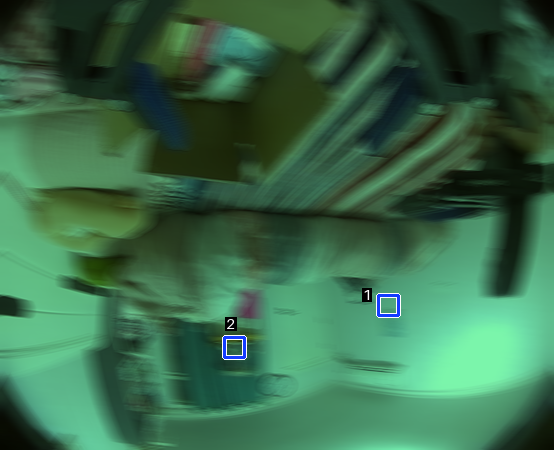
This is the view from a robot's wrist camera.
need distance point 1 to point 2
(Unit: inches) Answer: Roughly 82.5 inches
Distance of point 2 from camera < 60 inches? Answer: No
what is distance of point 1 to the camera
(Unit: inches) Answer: Roughly 92.5 inches
